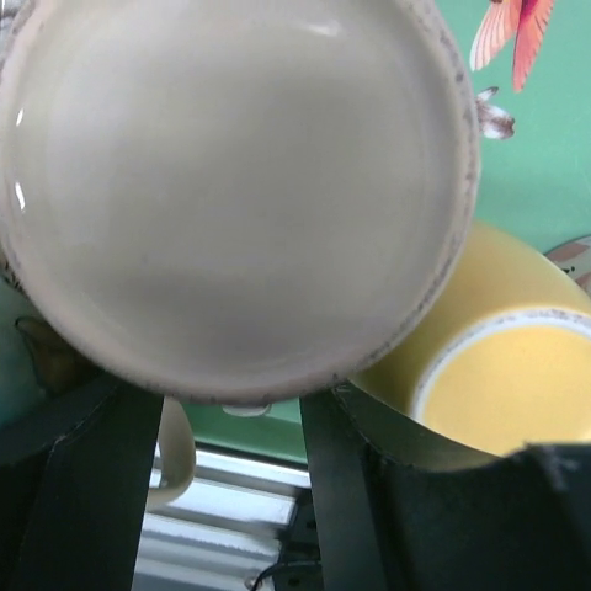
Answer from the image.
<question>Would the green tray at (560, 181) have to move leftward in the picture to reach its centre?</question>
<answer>Yes.</answer>
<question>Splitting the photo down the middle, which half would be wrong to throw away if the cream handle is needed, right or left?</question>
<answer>Left.</answer>
